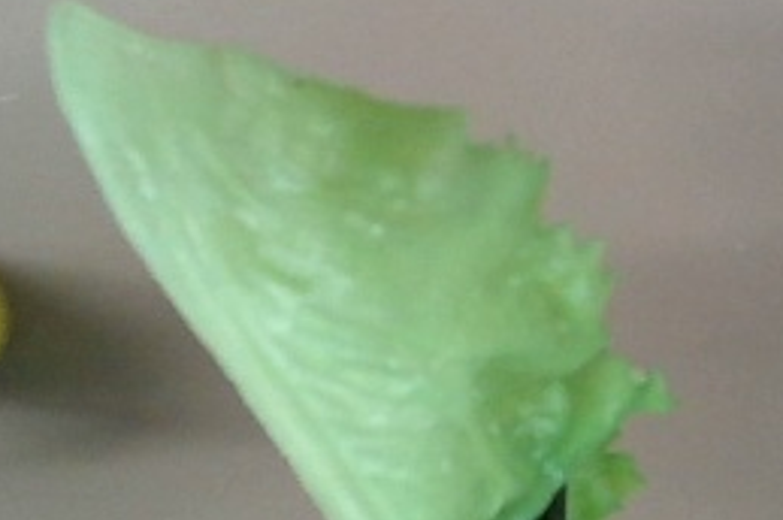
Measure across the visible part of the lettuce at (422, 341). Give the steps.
Real size ≈ 4.6 cm
Opposite edges: (261, 419), (599, 257)
Size in pixels = √((599 - 261)² + (419 - 257)²) = 375 px
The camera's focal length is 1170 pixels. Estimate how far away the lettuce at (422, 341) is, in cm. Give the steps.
Distance from the camera = focal length × real size / size in pixels = 1170 × 4.6 / 375 = 14.4 cm
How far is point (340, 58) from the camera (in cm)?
35.2
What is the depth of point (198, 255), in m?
0.136
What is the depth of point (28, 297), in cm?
36.2
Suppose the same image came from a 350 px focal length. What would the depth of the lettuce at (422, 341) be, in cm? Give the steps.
Distance from the camera = focal length × real size / size in pixels = 350 × 4.6 / 375 = 4.3 cm
